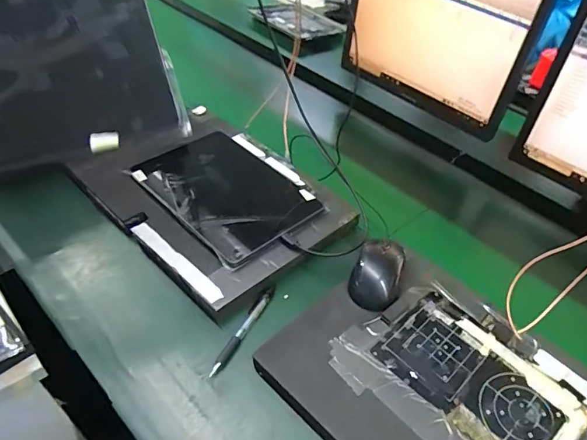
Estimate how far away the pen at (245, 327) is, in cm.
50.5
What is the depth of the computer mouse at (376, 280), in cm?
53.8
